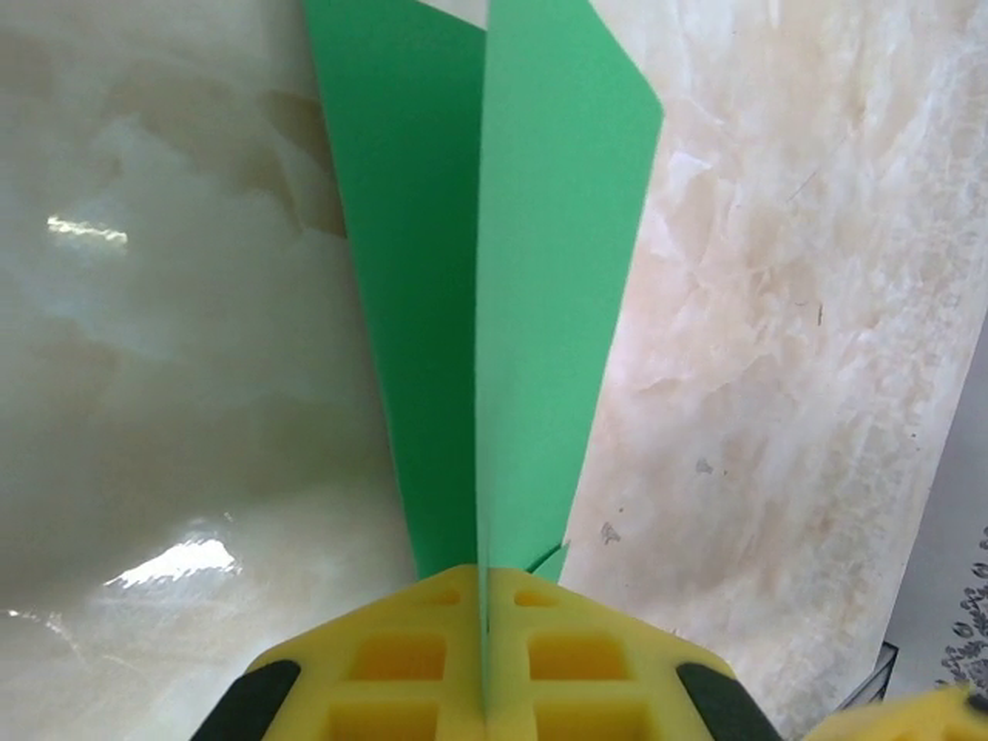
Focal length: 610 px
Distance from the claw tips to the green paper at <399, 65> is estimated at 3.5 in.
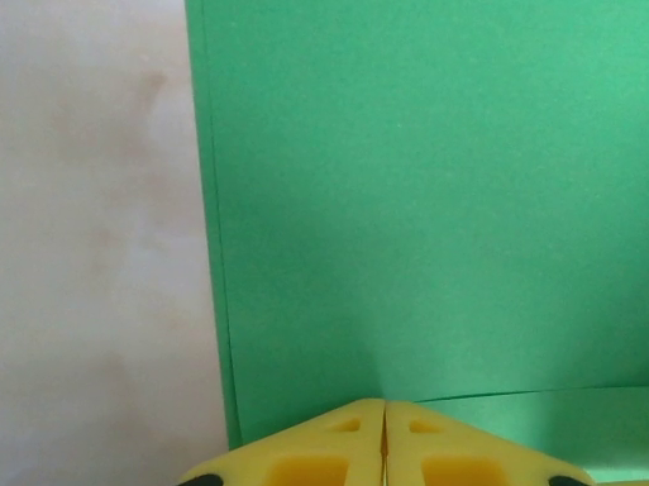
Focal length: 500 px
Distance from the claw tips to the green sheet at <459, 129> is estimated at 2.2 in.
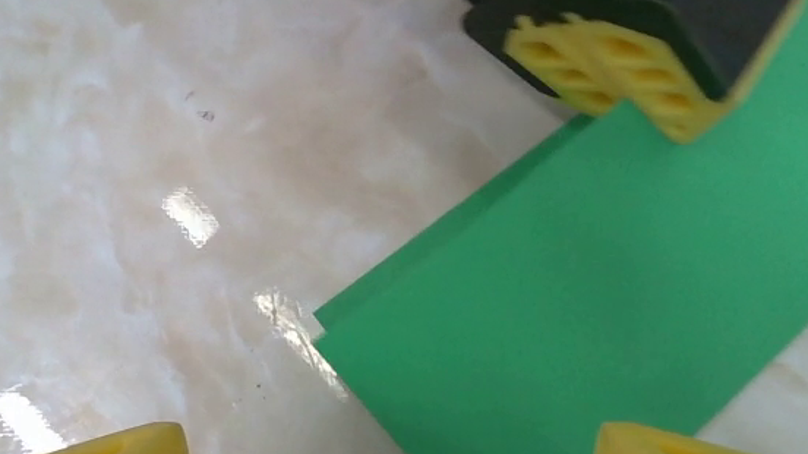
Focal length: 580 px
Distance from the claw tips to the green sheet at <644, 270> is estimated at 3.4 in.
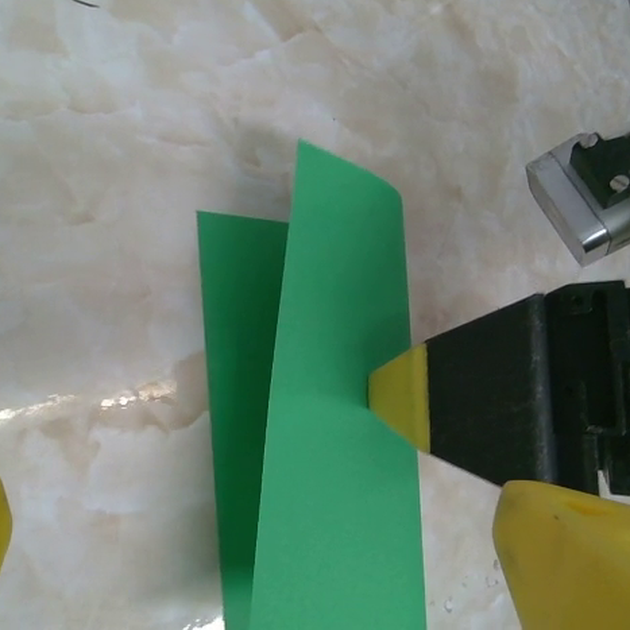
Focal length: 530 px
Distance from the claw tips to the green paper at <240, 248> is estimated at 5.9 in.
